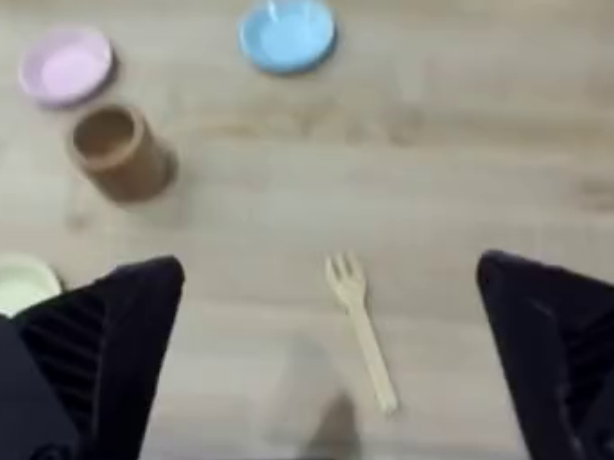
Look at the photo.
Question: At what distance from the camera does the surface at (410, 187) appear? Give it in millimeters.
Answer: 479 millimetres

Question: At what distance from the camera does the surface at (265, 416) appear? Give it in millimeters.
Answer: 420 millimetres

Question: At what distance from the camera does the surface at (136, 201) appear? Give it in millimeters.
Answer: 495 millimetres

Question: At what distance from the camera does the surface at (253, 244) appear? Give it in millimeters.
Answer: 473 millimetres

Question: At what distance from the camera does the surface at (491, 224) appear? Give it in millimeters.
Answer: 460 millimetres

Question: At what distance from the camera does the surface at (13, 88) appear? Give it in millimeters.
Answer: 559 millimetres

